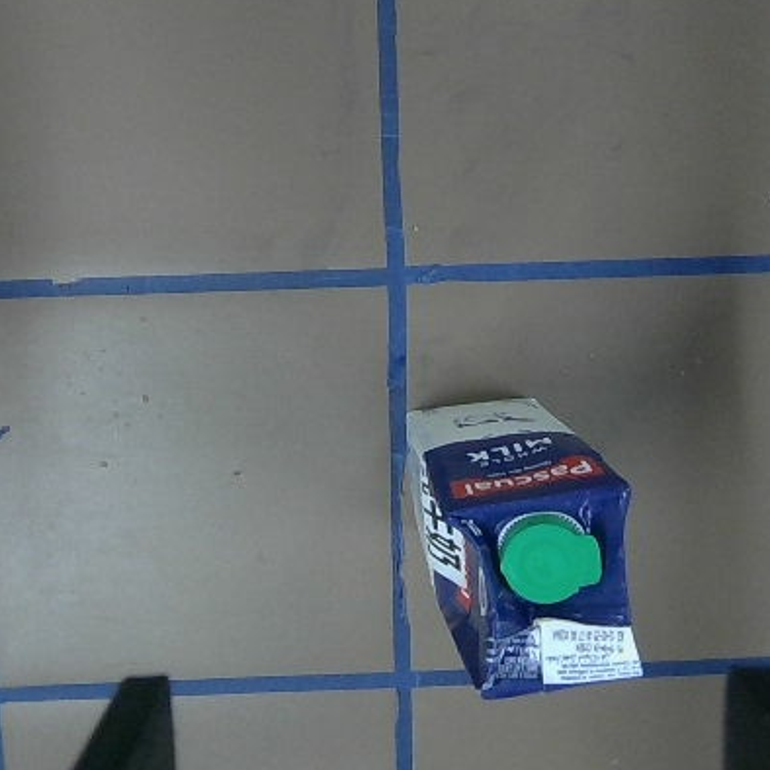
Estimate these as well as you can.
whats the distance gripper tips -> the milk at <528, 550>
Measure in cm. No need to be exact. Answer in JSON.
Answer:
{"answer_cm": 17}
